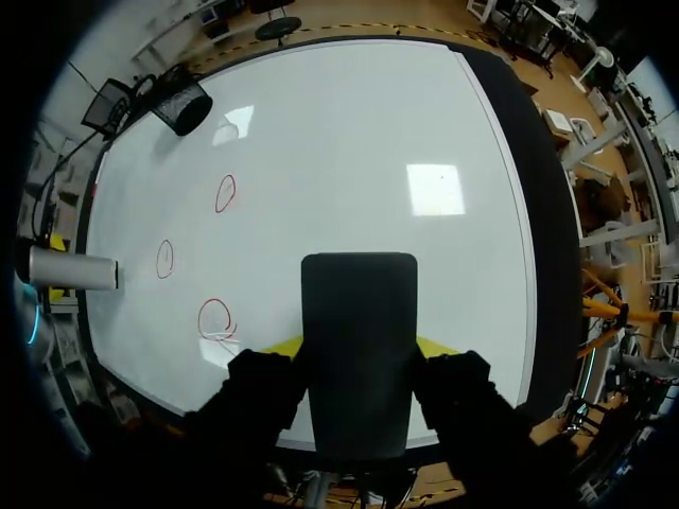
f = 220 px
distance camera to the surface at (x=190, y=174) (centimeters): 22.8
true distance the surface at (x=190, y=174) to the surface at (x=378, y=286) (centimeters): 29.5
the surface at (x=529, y=245) depth estimate (centimeters): 20.0
lens-to-surface at (x=342, y=413) distance (centimeters): 9.0
farther from camera (the surface at (x=378, y=286) vs the surface at (x=492, y=101)): surface at (x=492, y=101)
distance camera to the surface at (x=337, y=160) (centimeters): 21.9
distance from camera to the surface at (x=298, y=107) (centimeters): 23.0
distance between the surface at (x=492, y=101) and the surface at (x=529, y=245) (centimeters): 21.7
